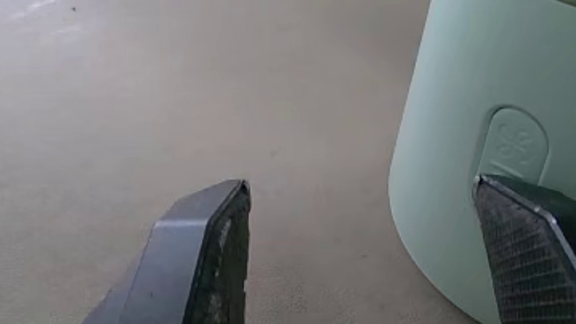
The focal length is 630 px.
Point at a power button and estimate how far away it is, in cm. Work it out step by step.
Location: (515, 145)
Endpoints: (487, 139), (548, 151)
Apparent size = sqrt((548 - 487)^2 + (151 - 139)^2) = 62 px
True size ≈ 1.0 cm
Depth = focal length * true size / apparent size = 630 * 1.0 / 62 = 10.2 cm
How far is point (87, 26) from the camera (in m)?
0.19
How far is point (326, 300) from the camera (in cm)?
12.1
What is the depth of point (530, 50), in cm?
9.5
